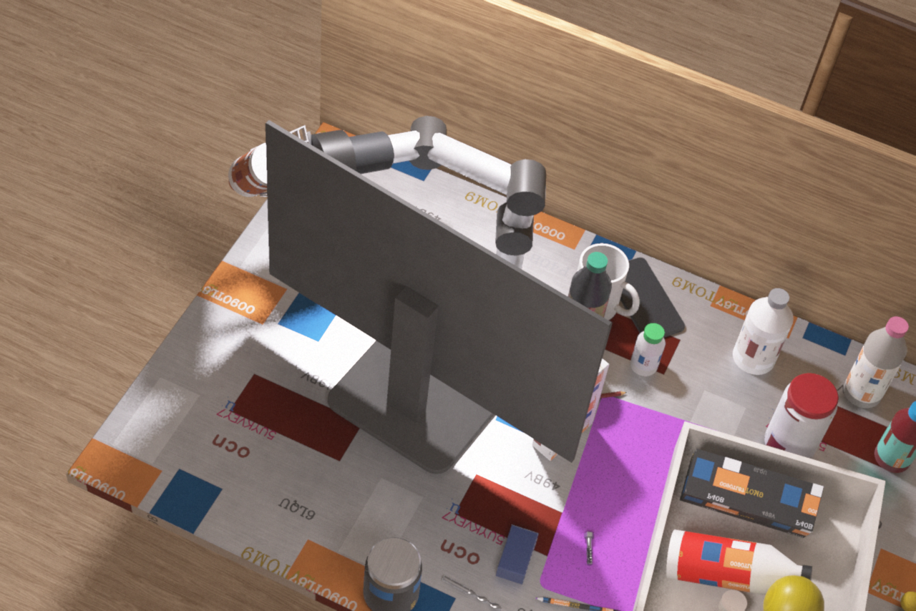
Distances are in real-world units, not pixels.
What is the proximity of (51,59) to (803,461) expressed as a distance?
96.45 inches

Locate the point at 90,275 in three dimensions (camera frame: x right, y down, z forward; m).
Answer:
(-0.844, -0.068, 3.595)

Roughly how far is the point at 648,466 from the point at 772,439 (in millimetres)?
190

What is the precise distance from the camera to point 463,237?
199.9 cm

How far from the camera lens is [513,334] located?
81.64 inches

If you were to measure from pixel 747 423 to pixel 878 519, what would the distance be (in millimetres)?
261

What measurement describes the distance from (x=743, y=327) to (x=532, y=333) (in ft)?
1.655

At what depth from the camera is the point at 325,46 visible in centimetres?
255.8

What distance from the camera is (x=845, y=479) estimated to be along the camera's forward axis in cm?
227.8

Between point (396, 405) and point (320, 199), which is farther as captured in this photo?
point (396, 405)

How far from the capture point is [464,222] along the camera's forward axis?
2586mm

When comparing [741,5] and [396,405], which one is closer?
[396,405]

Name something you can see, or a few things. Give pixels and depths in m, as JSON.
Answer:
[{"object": "phone", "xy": [650, 300], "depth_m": 2.511}]

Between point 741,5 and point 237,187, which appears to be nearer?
point 237,187

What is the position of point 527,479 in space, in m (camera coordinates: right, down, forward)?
(0.102, 0.257, 2.308)

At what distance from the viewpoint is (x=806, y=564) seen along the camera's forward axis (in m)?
2.257

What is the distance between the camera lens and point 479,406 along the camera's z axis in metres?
2.365

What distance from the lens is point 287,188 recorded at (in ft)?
7.100
